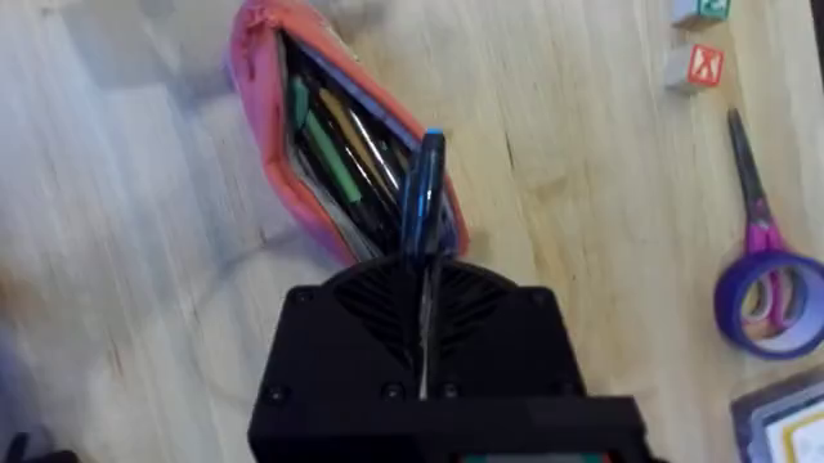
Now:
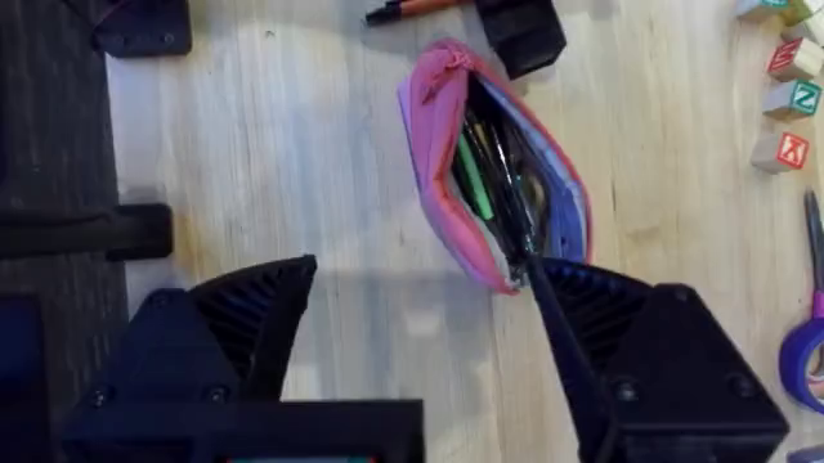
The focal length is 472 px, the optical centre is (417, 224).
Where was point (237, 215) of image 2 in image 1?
[53, 241]
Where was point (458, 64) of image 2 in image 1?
[261, 23]
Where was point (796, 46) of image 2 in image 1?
out of view
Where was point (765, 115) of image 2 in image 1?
[673, 26]
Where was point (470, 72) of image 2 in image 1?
[280, 30]
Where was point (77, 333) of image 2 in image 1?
hidden
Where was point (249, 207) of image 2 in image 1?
[66, 229]
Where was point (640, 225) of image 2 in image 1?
[543, 178]
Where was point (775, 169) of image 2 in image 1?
[692, 89]
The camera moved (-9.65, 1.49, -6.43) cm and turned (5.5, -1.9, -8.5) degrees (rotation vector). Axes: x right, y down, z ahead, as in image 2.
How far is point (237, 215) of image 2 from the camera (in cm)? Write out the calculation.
Same point in image 1: (53, 241)
Lens distortion: small
With the camera's turn undone = (53, 241) rotated by (-5.5, 1.9, 8.5) degrees = (75, 234)
Parallax in x = 75 - 237 = -162 px
Pixels from centre = 75 - 417 = -342 px
Depth = (focal length * move right - pixels from centre * move ahead) / parallax = (472 * (-9.65) - (-342) * (-6.43)) / (-162) = (-4554.8 - 2199.06) / (-162) = -6753.86 / (-162) = 41.7 cm
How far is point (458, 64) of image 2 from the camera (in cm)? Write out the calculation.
Same point in image 1: (261, 23)
Lens distortion: small
With the camera's turn undone = (261, 23) rotated by (-5.5, 1.9, 8.5) degrees = (310, 58)
Parallax in x = 310 - 458 = -148 px
Pixels from centre = 310 - 417 = -107 px
Depth = (focal length * move right - pixels from centre * move ahead) / parallax = (472 * (-9.65) - (-107) * (-6.43)) / (-148) = (-4554.8 - 688.01) / (-148) = -5242.81 / (-148) = 35.4 cm
